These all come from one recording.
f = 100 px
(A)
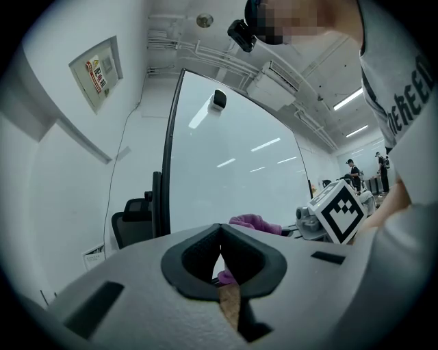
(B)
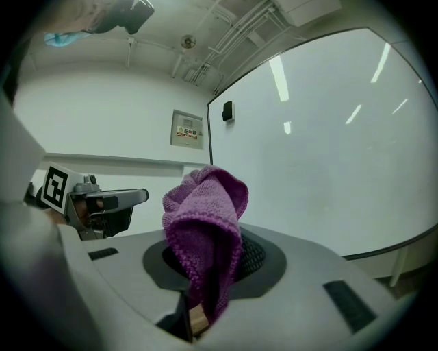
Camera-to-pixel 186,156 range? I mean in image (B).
Roughly 1.239 meters.

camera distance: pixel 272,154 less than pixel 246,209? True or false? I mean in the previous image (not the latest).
False.

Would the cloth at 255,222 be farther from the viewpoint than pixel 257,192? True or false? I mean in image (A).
False.

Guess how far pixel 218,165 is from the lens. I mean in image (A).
Roughly 0.338 meters.

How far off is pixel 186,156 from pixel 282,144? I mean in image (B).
Roughly 1.094 meters.

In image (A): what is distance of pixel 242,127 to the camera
Roughly 0.462 meters.

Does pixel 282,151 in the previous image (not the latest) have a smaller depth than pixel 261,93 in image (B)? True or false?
False.

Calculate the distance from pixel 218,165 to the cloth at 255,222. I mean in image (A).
Roughly 0.217 meters.

